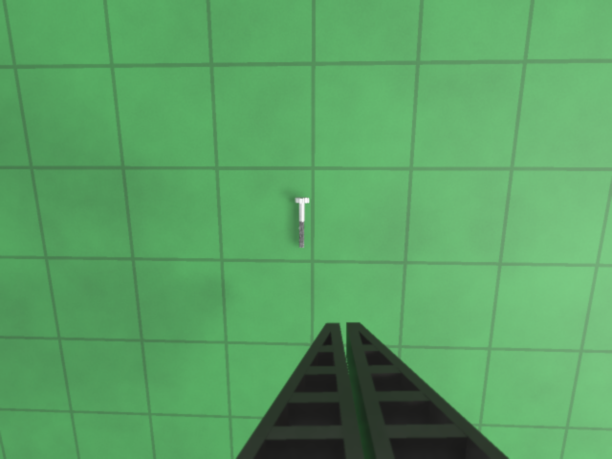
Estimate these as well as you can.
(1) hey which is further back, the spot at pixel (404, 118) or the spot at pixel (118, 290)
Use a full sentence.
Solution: Between the spot at pixel (118, 290) and the spot at pixel (404, 118), the one that lies farther from the camera is the spot at pixel (118, 290).
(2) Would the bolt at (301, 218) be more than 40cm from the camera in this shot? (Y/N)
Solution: N
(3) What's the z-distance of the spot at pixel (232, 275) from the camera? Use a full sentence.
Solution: The distance between the camera and the spot at pixel (232, 275) comes out to 20.1cm.
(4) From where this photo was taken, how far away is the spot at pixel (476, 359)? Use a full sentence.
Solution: Measured from the camera, the spot at pixel (476, 359) is 20.5cm away.
